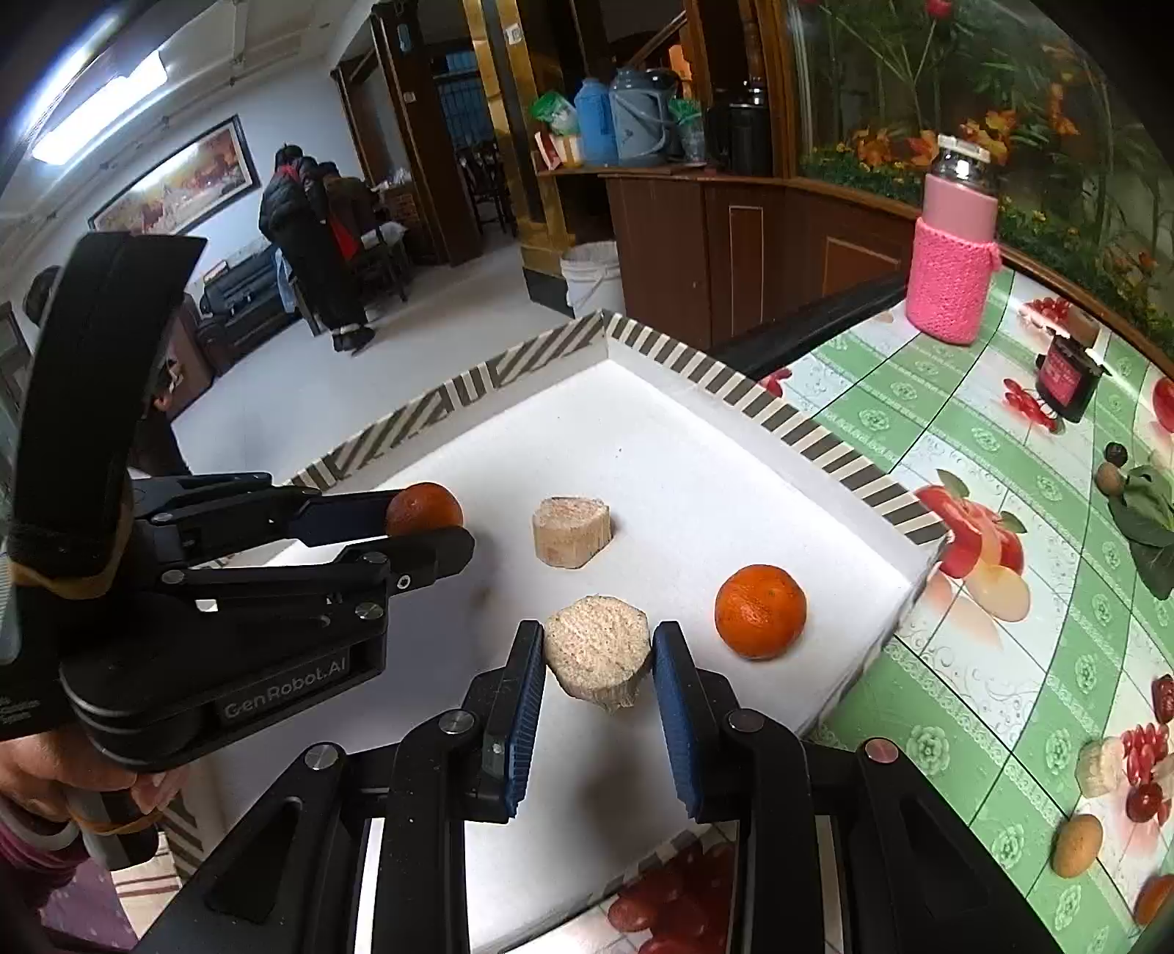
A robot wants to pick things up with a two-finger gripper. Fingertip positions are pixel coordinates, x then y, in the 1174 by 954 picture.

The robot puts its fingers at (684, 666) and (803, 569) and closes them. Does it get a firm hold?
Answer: Yes

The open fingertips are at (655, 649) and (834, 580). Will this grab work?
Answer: Yes

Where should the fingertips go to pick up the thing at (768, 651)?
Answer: [[690, 593], [821, 652]]

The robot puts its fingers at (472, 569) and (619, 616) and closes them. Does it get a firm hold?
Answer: No

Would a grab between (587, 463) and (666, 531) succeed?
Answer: No

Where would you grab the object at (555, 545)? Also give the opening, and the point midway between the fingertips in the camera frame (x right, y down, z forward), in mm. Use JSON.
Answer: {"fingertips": [[514, 553], [635, 520]], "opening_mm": 53, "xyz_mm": [-6, 6, 191]}

